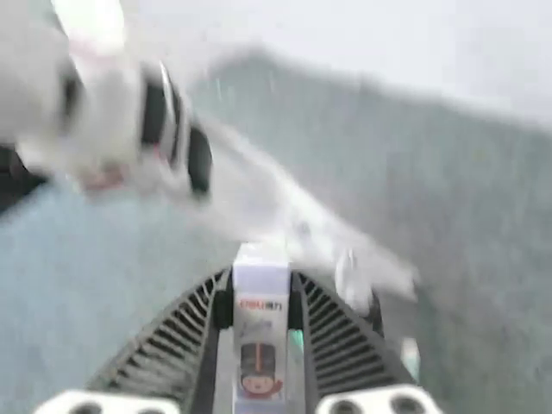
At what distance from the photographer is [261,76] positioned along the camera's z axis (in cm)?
58.9

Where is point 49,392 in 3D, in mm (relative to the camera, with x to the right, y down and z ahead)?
(-196, 155, 323)

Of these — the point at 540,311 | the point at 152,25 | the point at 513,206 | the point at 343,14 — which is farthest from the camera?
the point at 152,25

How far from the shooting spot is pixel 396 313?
300 mm

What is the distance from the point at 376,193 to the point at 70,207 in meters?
0.361

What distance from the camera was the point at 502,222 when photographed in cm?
32.7

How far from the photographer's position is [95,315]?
14.30 inches

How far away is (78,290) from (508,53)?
489 mm

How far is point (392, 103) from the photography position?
46.3 centimetres

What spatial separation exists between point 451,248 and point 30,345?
0.385 meters

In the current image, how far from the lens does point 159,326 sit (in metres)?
0.096

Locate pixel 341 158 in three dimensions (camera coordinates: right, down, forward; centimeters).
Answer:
(6.1, -5.3, 41.8)

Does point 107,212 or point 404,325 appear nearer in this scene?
point 404,325

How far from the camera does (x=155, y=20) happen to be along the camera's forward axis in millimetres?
863

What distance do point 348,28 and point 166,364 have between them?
51.9cm

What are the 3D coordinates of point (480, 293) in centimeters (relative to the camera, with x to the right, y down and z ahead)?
(14.8, 6.5, 29.5)

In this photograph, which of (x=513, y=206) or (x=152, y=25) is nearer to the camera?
(x=513, y=206)

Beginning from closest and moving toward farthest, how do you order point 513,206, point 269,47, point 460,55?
point 513,206, point 460,55, point 269,47

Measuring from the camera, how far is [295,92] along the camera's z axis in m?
0.535

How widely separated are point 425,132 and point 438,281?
0.581 ft

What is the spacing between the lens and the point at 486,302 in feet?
0.951

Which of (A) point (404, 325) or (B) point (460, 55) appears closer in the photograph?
(A) point (404, 325)

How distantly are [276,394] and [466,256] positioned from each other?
24.1 centimetres
